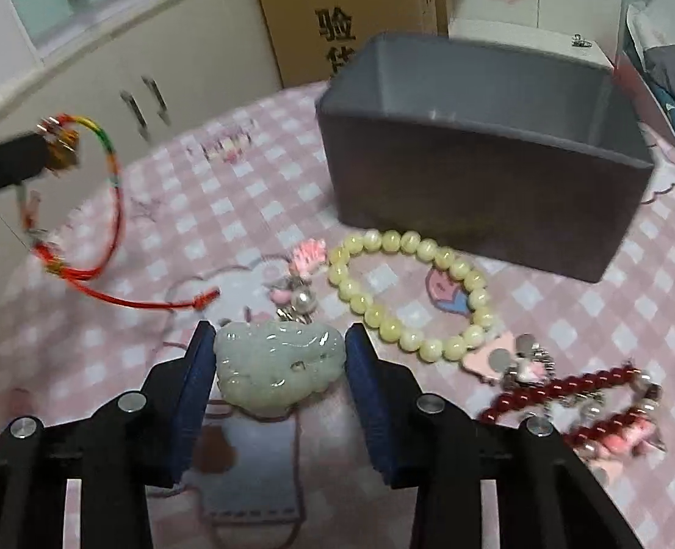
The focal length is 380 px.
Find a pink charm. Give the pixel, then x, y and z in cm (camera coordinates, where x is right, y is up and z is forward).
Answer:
[311, 253], at (-1.3, 1.0, 18.3)

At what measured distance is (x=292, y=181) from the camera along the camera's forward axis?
21.9 centimetres

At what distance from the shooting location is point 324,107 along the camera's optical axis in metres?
0.142

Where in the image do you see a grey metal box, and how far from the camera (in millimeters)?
[464,195], 146 millimeters

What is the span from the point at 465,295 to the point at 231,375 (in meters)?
0.102

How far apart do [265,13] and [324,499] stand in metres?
1.120

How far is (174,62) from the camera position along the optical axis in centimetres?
68.9

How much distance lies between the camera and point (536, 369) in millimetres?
127

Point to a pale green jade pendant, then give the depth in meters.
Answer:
(281, 366), 0.123 meters

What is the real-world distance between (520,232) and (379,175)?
0.066 metres

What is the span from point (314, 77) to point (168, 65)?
18.31 inches

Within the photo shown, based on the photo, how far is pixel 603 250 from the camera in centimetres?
13.4

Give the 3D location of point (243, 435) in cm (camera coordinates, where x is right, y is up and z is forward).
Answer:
(-3.4, -6.3, 13.4)

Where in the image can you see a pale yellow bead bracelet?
(403, 241)

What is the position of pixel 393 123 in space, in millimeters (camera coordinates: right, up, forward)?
(22, 55, 132)

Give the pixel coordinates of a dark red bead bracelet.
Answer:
[567, 385]

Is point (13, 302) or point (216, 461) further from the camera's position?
point (13, 302)

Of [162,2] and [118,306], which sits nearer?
[118,306]

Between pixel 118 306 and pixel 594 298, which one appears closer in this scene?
pixel 594 298

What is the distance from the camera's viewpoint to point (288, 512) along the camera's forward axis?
11.4 centimetres

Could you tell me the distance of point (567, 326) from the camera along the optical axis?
5.56 inches

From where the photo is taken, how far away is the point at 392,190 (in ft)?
0.527
